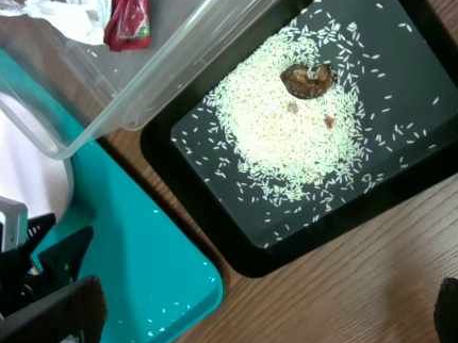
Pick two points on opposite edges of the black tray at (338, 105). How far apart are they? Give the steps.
Actual size ≈ 28.4 cm
Opposite edges: (187, 207), (447, 33)
Size in the image = √((447 - 187)² + (207 - 33)²) = 313 px
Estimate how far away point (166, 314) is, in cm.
45.4
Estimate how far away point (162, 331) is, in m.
0.467
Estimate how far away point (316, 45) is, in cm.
29.7
